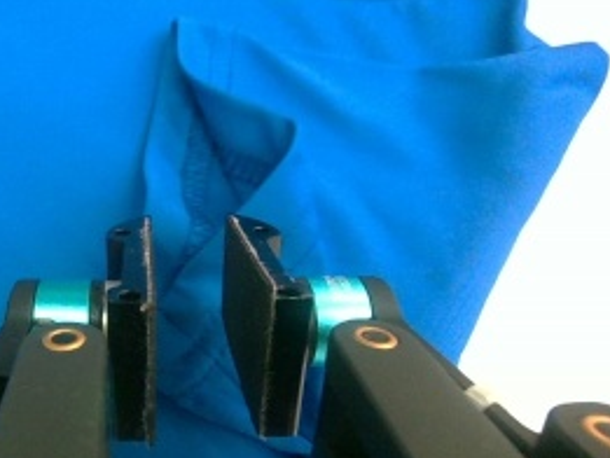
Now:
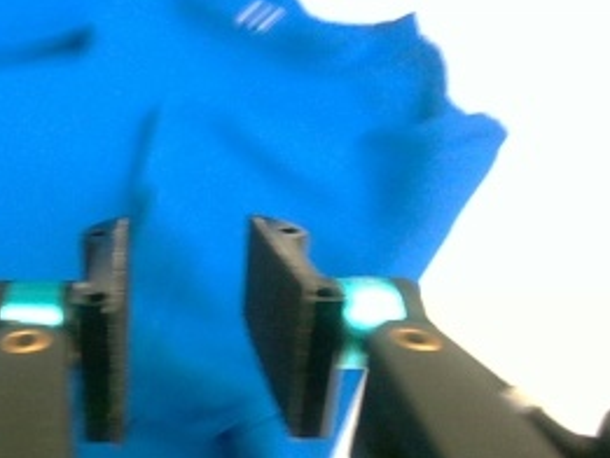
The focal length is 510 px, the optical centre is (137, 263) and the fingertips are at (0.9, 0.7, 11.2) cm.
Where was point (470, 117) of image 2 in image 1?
[558, 42]
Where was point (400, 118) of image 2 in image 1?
[470, 43]
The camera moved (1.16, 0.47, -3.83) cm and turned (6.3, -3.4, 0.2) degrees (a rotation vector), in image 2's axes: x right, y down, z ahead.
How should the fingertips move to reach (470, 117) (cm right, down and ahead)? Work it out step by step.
In image 1: (558, 42)
Lens distortion: small
Without the rotation = (558, 42) rotated by (-6.3, 3.4, -0.2) degrees = (592, 95)
Disparity in x = 592 - 470 = 122 px
Pixels from centre = 592 - 137 = 455 px
Depth = (focal length * move right - pixels from centre * move ahead) / disparity = (510 * 1.16 - 455 * (-3.83)) / 122 = (591.6 - (-1742.65)) / 122 = 2334.25 / 122 = 19.1 cm
Right of the camera = (x - centre x) * depth / focal length = (470 - 137) * 19.1 / 510 = 12.5 cm
Down from the camera = (y - centre y) * depth / focal length = (117 - 263) * 19.1 / 510 = -5.5 cm
From the fingertips = (right, down, depth) - fingertips = (12.5, -5.5, 19.1) - (0.9, 0.7, 11.2) = (11.6, -6.2, 7.9) cm
Is that point where the fingertips would close? no
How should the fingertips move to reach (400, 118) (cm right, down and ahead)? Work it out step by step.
In image 1: (470, 43)
Lens distortion: small
Without the rotation = (470, 43) rotated by (-6.3, 3.4, -0.2) degrees = (499, 98)
Disparity in x = 499 - 400 = 99 px
Pixels from centre = 499 - 137 = 362 px
Depth = (focal length * move right - pixels from centre * move ahead) / disparity = (510 * 1.16 - 362 * (-3.83)) / 99 = (591.6 - (-1386.46)) / 99 = 1978.06 / 99 = 20.0 cm
Right of the camera = (x - centre x) * depth / focal length = (400 - 137) * 20.0 / 510 = 10.3 cm
Down from the camera = (y - centre y) * depth / focal length = (118 - 263) * 20.0 / 510 = -5.7 cm
From the fingertips = (right, down, depth) - fingertips = (10.3, -5.7, 20.0) - (0.9, 0.7, 11.2) = (9.4, -6.4, 8.8) cm
Is that point where the fingertips would close? no
